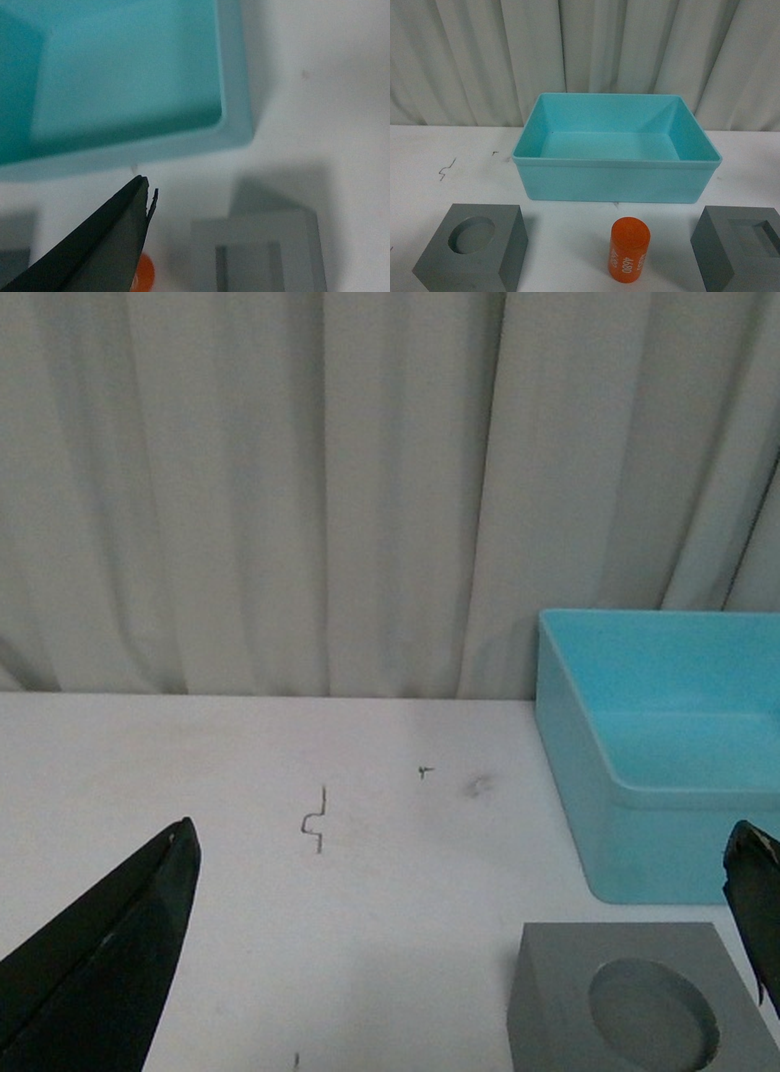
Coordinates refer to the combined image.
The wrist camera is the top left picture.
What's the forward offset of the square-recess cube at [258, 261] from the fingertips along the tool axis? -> 8.7 cm ahead.
